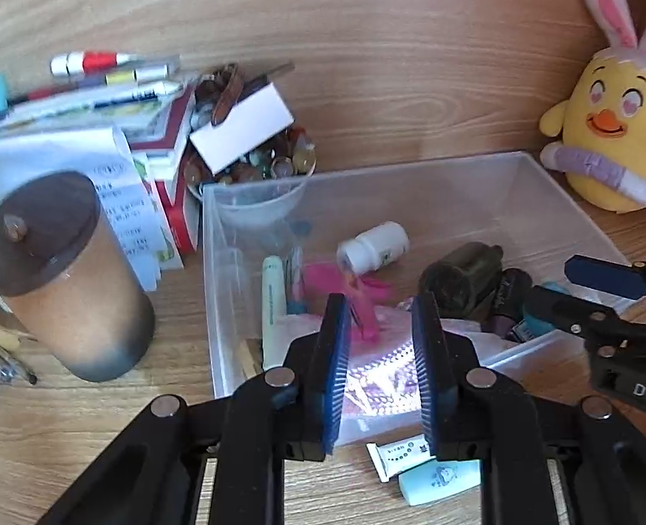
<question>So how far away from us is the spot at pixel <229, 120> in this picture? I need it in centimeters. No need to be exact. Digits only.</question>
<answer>25</answer>
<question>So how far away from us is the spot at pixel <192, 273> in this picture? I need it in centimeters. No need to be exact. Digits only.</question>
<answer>29</answer>
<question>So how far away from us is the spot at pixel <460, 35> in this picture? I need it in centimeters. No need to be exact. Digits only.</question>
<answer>29</answer>
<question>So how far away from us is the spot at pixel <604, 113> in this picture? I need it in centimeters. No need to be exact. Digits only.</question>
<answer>28</answer>
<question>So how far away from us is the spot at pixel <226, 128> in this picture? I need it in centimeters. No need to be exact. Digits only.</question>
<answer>25</answer>
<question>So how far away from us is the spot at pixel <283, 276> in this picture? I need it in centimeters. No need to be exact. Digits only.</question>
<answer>27</answer>
